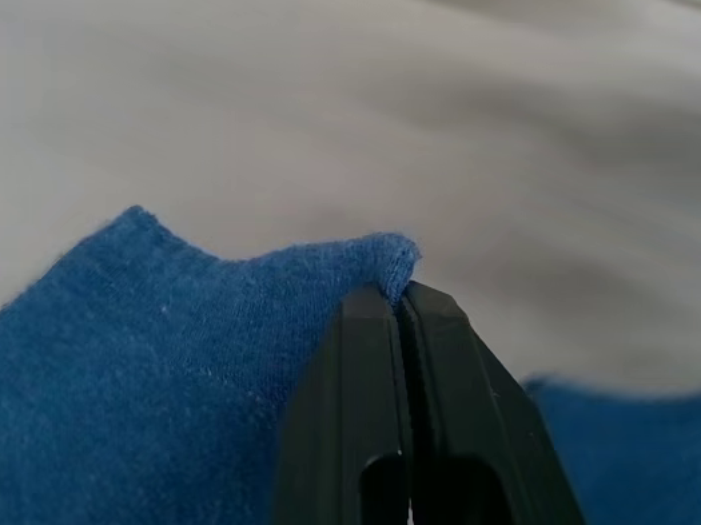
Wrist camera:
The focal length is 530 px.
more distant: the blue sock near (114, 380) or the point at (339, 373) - the blue sock near (114, 380)
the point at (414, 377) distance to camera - 6.9 centimetres
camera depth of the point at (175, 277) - 11.8 centimetres
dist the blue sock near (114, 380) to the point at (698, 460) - 12.3 centimetres
